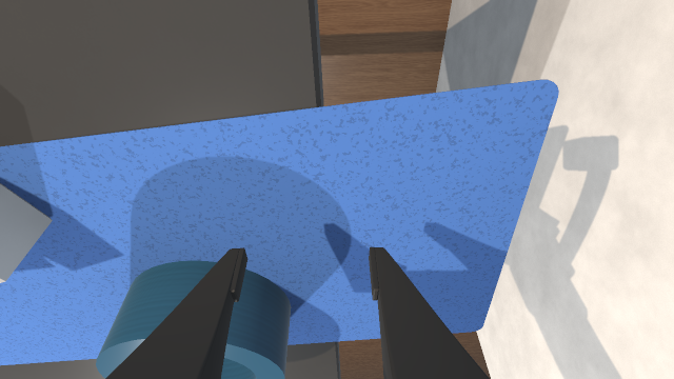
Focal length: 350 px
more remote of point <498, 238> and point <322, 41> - point <322, 41>
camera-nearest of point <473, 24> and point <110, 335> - point <110, 335>
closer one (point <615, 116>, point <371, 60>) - point <615, 116>
